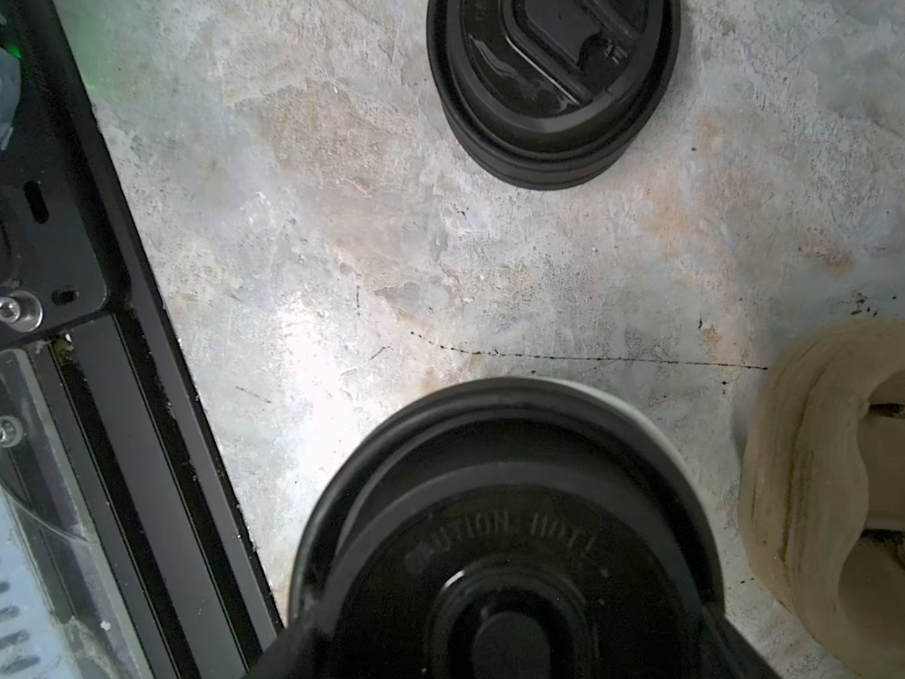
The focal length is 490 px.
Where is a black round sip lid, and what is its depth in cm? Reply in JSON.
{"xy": [551, 2], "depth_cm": 15.9}
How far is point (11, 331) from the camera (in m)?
0.192
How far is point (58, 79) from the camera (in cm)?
19.8
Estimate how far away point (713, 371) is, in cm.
21.4
